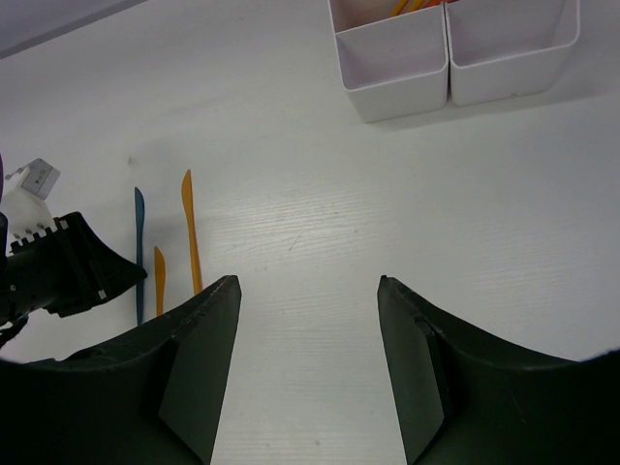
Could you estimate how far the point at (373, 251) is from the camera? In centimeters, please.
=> 38.6 centimeters
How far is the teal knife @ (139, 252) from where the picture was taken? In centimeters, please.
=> 48.7 centimeters
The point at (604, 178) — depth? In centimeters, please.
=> 32.8 centimeters
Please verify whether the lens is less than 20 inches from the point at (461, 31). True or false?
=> true
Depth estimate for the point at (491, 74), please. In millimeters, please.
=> 327 millimeters
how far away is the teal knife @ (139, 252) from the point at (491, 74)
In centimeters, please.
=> 43.9 centimeters
